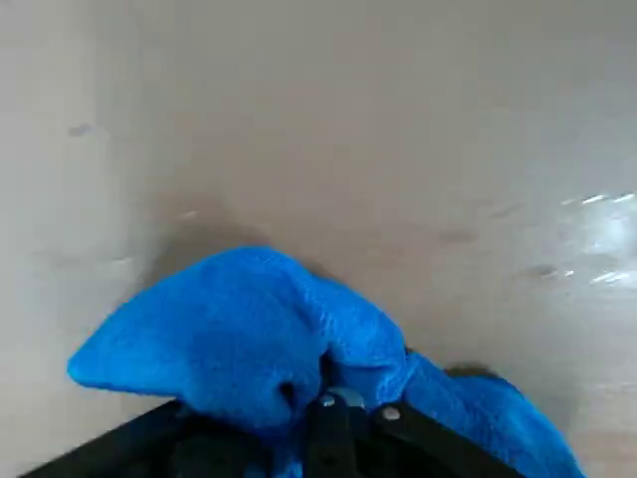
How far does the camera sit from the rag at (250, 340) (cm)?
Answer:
10.9 centimeters
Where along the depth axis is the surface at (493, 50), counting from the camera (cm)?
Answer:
12.6 centimeters
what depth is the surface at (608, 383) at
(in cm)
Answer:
16.9 centimeters
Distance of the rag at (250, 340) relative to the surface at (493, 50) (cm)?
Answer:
12.0 centimeters
